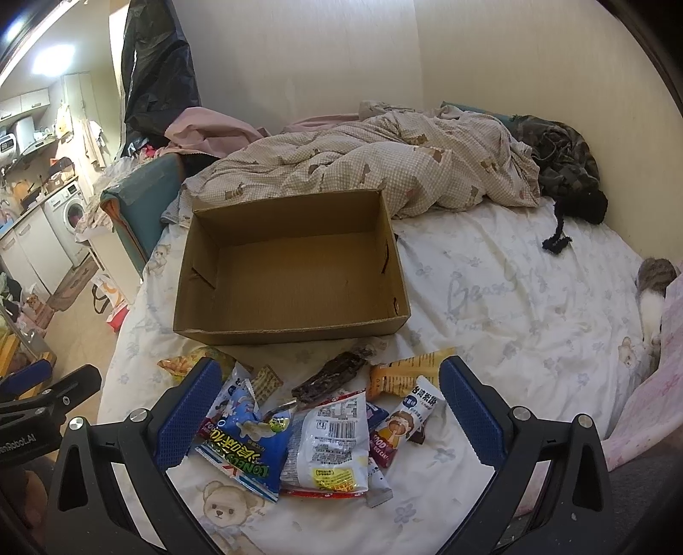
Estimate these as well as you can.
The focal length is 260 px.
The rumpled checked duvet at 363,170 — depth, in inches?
21.4 in

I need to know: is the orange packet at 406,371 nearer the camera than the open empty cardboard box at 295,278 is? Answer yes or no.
yes

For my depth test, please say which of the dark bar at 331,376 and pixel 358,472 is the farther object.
the dark bar at 331,376

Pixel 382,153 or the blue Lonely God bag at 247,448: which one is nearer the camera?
the blue Lonely God bag at 247,448

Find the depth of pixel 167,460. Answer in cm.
5.6 cm

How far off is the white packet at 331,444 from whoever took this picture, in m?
0.209 m

